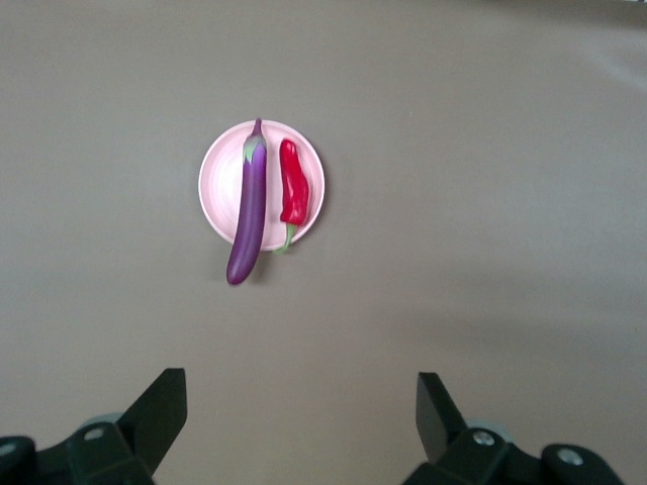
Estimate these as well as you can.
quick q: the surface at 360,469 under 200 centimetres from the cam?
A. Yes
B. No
A. Yes

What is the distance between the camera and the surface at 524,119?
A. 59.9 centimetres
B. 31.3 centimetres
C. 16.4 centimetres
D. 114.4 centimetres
A. 59.9 centimetres

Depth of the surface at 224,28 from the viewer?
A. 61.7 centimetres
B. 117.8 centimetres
A. 61.7 centimetres

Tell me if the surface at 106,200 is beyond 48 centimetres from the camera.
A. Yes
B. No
A. Yes

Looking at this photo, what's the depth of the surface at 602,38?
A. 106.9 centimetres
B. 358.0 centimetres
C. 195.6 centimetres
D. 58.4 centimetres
D. 58.4 centimetres

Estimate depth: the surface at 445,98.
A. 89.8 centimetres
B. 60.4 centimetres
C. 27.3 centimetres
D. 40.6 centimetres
B. 60.4 centimetres

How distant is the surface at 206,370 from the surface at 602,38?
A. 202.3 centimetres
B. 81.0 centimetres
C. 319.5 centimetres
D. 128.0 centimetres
B. 81.0 centimetres

